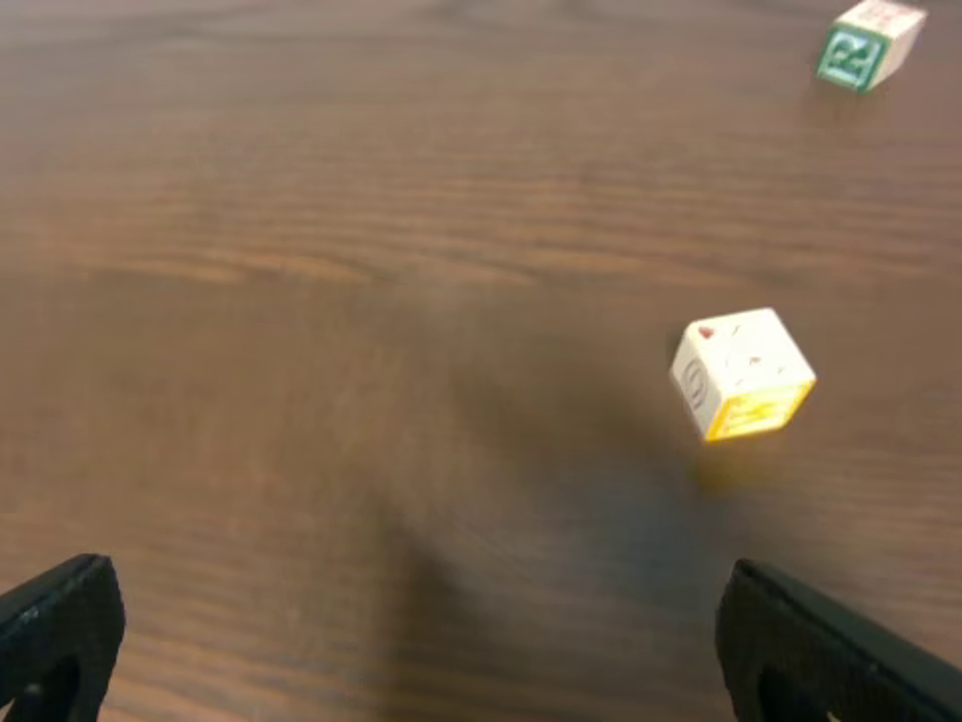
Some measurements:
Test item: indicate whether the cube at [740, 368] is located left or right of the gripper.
right
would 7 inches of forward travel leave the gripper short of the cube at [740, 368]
no
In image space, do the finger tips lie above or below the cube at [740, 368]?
below
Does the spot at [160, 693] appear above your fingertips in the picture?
no
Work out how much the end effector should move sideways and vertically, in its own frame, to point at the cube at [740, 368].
right 4.1 inches and down 0.8 inches
